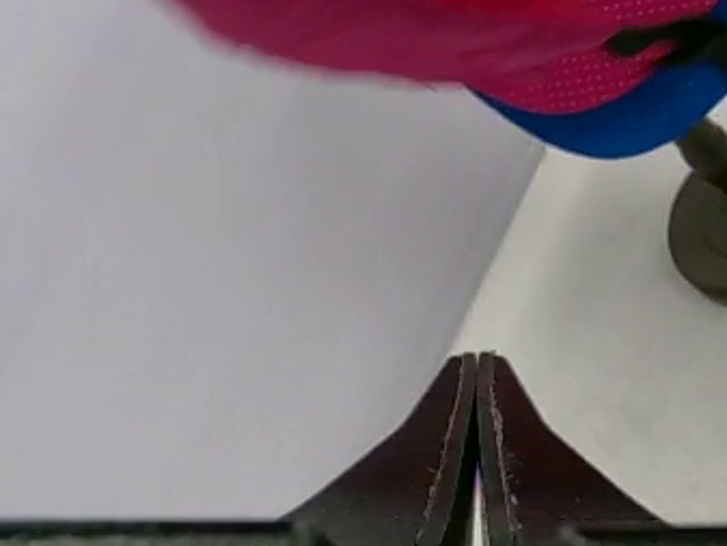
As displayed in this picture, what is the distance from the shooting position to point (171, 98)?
27.11 inches

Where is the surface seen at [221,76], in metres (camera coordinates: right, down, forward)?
(-0.112, -0.158, 0.706)

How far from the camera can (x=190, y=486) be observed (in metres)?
0.74

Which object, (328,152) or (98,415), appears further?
(328,152)

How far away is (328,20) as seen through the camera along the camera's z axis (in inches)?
5.89

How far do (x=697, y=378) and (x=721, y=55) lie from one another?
1.564 ft

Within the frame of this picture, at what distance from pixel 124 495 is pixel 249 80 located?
0.35m

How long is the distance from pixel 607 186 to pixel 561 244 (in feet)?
0.22

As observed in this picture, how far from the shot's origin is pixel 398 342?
831 mm

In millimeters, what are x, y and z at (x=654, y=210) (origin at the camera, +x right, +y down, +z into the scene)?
(251, -54, 705)

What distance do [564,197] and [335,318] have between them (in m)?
0.25

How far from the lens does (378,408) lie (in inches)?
32.76

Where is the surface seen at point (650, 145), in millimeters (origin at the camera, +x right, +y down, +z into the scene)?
(122, -54, 347)

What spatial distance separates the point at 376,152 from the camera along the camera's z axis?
790mm

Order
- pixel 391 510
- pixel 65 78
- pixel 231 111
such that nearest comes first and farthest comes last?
pixel 391 510 < pixel 65 78 < pixel 231 111

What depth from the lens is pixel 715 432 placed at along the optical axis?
1.872 feet

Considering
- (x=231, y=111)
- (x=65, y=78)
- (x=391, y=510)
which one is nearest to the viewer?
(x=391, y=510)

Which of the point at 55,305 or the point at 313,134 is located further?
the point at 313,134

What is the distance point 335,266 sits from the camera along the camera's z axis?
78.5 centimetres

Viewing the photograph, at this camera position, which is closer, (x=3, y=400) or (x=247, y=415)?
(x=3, y=400)

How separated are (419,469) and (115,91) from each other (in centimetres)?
62.4

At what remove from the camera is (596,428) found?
65.2 cm

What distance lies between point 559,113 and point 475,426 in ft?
0.89
